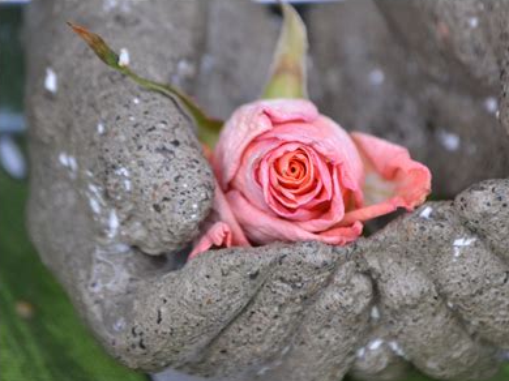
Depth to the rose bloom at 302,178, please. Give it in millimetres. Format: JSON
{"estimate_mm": 343}
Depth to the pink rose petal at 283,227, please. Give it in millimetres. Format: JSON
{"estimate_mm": 347}
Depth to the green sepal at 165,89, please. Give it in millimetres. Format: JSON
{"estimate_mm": 368}
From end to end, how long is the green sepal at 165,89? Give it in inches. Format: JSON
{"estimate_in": 2.0}
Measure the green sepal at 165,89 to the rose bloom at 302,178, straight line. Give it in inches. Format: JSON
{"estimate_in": 1.9}
